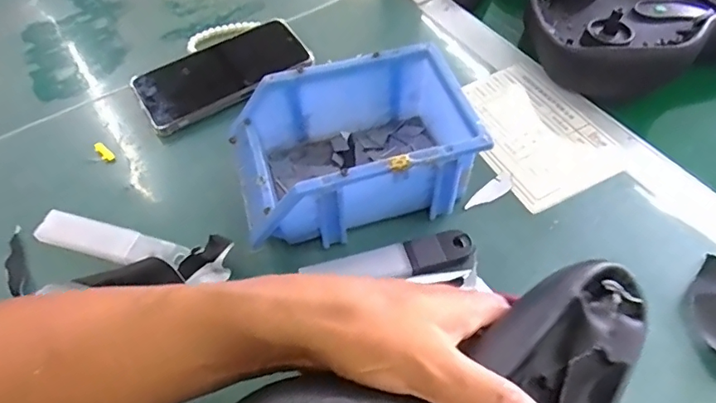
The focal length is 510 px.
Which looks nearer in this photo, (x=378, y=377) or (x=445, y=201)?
(x=378, y=377)

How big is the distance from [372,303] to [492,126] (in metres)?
0.296

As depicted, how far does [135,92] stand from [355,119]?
21.6cm

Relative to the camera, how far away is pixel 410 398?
0.207 m

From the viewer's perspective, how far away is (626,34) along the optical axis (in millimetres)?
461

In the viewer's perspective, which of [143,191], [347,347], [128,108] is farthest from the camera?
[128,108]

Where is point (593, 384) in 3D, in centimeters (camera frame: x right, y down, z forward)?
(11.1, 8.6, 23.9)

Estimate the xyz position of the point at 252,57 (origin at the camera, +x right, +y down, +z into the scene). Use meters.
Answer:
(-0.105, -0.143, 0.507)

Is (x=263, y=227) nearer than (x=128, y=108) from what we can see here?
Yes

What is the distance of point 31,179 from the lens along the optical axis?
0.436 meters

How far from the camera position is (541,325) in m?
0.233

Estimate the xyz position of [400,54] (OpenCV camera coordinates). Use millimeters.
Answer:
(35, -119, 411)

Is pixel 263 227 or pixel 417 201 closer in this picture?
pixel 263 227

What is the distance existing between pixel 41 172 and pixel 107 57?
16.6cm

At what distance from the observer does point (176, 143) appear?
1.533 feet

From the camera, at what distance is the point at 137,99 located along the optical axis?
483mm

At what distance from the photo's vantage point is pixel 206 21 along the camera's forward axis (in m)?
0.576

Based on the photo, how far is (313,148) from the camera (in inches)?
17.60

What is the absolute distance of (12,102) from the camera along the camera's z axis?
49.4cm

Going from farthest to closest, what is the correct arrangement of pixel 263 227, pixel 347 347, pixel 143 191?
pixel 143 191 → pixel 263 227 → pixel 347 347

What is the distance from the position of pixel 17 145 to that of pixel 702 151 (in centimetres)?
67.0

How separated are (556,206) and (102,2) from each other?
56.4cm

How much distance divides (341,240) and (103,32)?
39.8 centimetres
